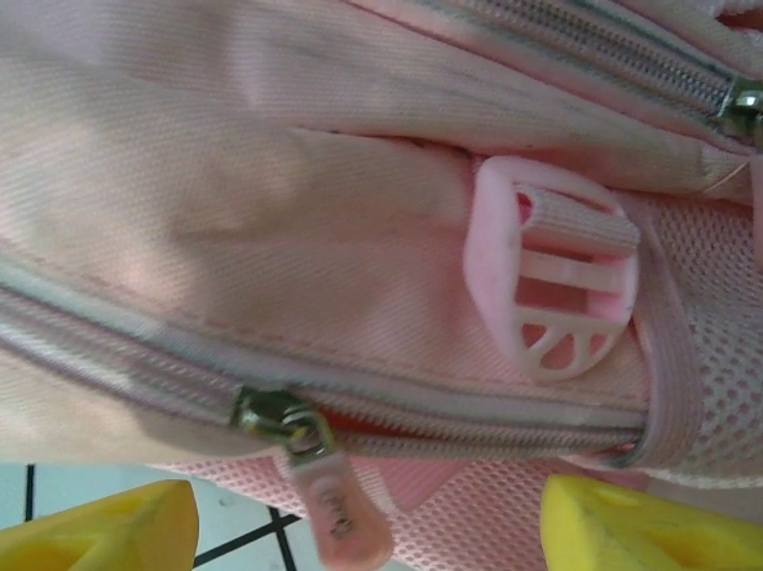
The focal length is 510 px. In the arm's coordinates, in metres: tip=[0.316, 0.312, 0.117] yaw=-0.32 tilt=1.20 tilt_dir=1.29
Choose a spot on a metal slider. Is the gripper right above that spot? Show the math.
Metal slider: pixel (270, 414)
Going straight down, the gripper lands at: (365, 503)
Offset right in the picture ~ -0.011 m
Offset up in the picture ~ 0.005 m
Picture right, in the arm's axes = (cos(yaw), sin(yaw)) = (cos(-0.32), sin(-0.32)) = (0.949, -0.315)
Picture up, in the arm's axes = (-sin(yaw), cos(yaw)) = (0.315, 0.949)
Move = offset right * picture right + offset up * picture up = -0.011 * (0.949, -0.315) + 0.005 * (0.315, 0.949) = (-0.009, 0.008) m
Goal = tip + move = (0.316, 0.312) + (-0.009, 0.008) = (0.307, 0.320) m
Length of the move = sqrt((-0.009)**2 + 0.008**2) = 0.012 m
Lined up (within 0.02 m)? 0.012 < 0.02, so yes
